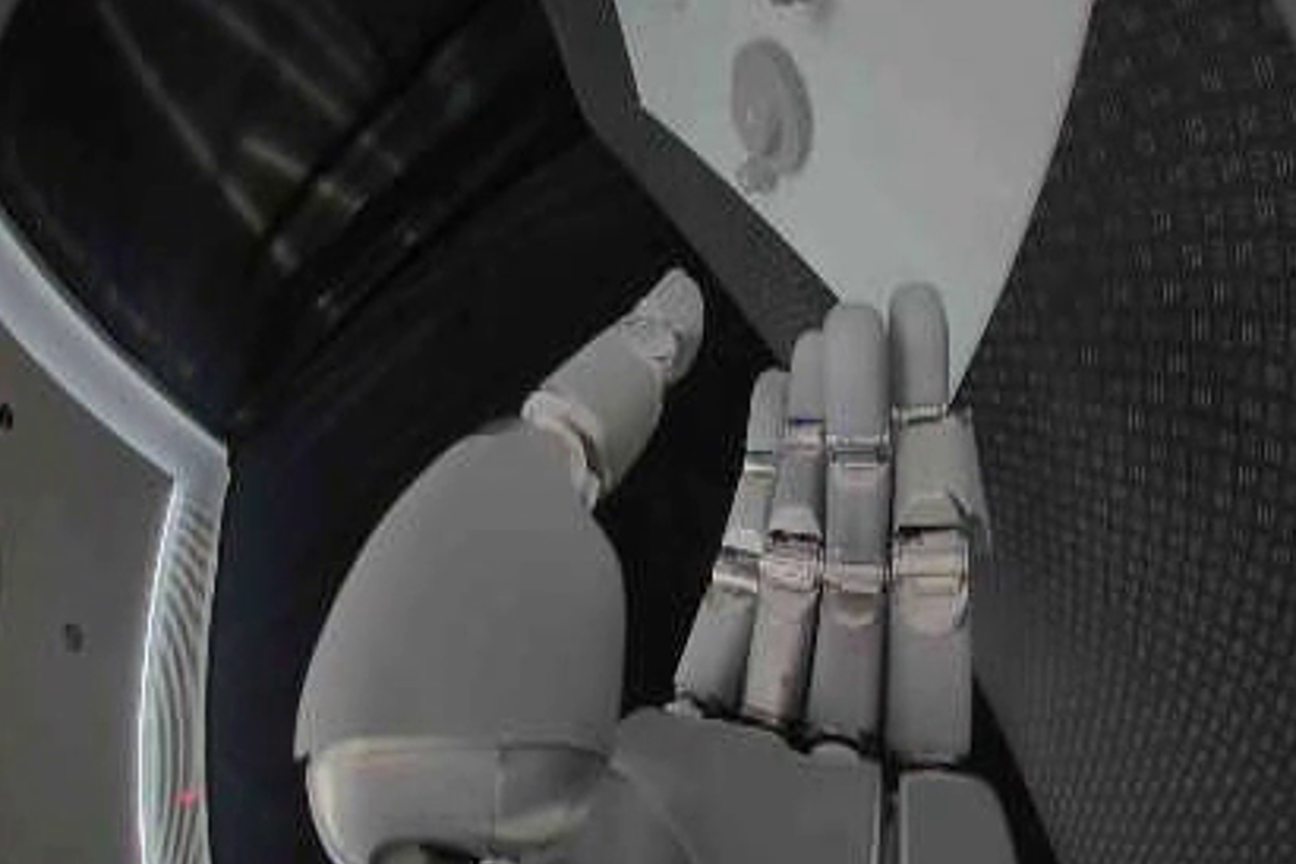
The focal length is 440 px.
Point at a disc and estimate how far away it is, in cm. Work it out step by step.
Location: (770, 108)
Edge pixels: (772, 42), (772, 171)
Size in pixels = 171 - 42 = 129 px
True size ~ 5.2 cm
Distance from the camera = focal length * true size / size in pixels = 440 * 5.2 / 129 = 17.7 cm
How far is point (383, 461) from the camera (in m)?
1.039
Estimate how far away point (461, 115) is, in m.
1.193
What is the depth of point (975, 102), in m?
0.093
